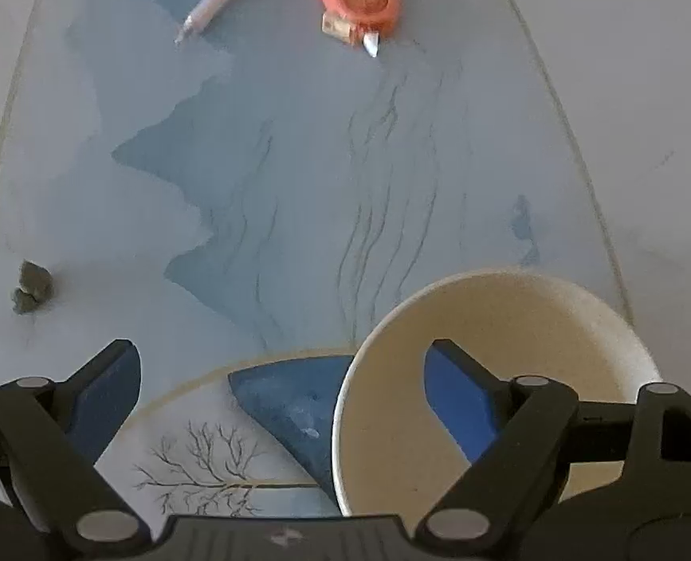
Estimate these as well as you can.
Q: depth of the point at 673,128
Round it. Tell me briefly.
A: Close to 12 inches.
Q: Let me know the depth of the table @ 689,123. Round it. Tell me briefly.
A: The depth is 12 inches.
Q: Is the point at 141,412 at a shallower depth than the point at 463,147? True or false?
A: True
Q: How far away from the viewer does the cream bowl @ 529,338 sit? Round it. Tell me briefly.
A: 8 inches from the camera.
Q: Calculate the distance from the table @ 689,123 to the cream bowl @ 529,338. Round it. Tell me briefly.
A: Around 8 inches.
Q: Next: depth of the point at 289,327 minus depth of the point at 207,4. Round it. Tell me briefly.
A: Roughly -2 inches.
